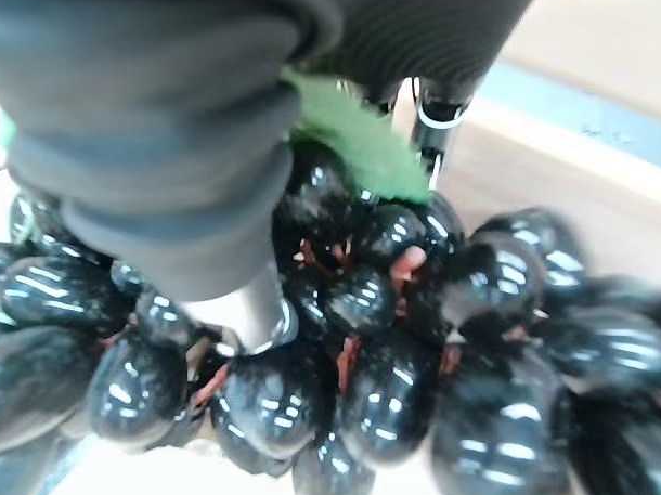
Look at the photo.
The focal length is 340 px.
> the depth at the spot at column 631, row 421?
around 6.1 cm
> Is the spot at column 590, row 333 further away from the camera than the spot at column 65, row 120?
yes
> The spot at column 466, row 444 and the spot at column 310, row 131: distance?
around 7.9 cm
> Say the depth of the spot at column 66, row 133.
around 4.1 cm
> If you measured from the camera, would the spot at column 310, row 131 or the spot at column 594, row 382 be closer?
the spot at column 594, row 382
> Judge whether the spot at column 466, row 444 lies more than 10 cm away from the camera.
no
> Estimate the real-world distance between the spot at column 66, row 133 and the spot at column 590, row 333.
around 9.3 cm
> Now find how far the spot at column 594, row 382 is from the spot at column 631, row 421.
around 0.8 cm
